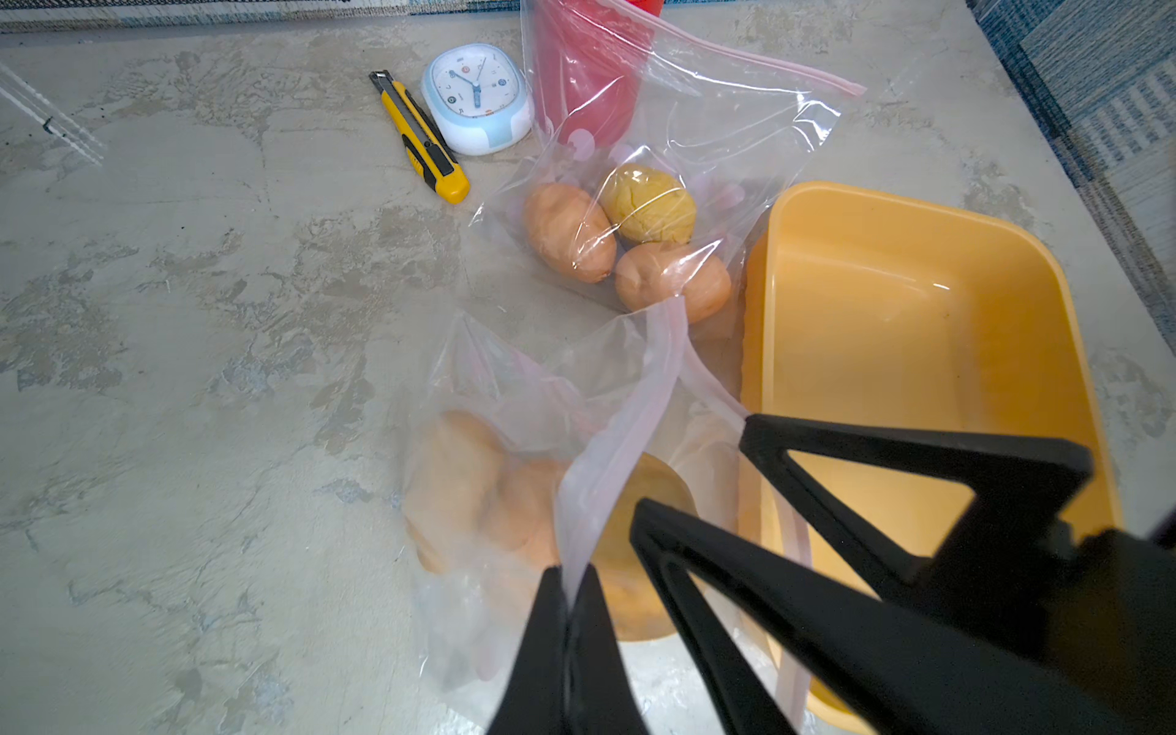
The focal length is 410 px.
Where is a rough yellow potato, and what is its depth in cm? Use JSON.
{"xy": [648, 203], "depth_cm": 32.8}
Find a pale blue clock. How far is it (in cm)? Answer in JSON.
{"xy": [478, 98], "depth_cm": 39.1}
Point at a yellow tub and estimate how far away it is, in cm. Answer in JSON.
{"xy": [891, 203], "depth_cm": 33.6}
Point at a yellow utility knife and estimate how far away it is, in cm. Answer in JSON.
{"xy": [420, 130], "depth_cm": 39.2}
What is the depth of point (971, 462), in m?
0.106
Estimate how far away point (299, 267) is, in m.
0.357
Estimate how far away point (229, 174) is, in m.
0.377
